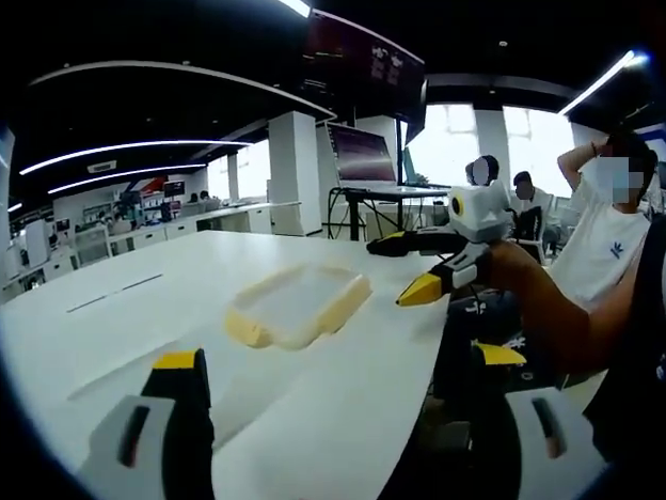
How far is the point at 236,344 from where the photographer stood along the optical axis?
0.214 metres

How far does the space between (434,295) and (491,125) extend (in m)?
4.783

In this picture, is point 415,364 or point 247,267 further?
point 247,267

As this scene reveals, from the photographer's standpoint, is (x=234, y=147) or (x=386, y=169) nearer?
(x=386, y=169)

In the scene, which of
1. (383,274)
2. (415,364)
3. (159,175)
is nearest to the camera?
(415,364)

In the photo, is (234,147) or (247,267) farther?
(234,147)

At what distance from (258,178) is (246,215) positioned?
3.177 meters

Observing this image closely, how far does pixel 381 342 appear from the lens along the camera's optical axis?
0.212m

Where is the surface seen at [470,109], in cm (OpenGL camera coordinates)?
(268.3, 275.3, -317.3)

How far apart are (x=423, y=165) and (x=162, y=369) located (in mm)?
4719

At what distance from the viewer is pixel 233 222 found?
9.891 ft

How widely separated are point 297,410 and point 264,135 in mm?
6115

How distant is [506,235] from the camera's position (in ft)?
0.769

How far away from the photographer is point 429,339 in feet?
0.671

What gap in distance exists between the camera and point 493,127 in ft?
10.016

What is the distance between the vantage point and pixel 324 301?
0.987 ft

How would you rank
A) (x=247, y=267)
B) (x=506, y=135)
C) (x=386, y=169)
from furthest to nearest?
(x=506, y=135) → (x=386, y=169) → (x=247, y=267)

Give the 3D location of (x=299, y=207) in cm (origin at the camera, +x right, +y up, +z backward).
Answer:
(-64.2, 80.2, -421.5)

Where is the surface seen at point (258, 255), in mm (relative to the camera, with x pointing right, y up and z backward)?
(-190, -15, -555)

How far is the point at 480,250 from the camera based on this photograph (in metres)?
0.223

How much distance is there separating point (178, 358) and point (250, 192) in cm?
635.8

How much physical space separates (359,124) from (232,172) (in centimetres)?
380.5

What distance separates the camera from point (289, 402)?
14.4 centimetres
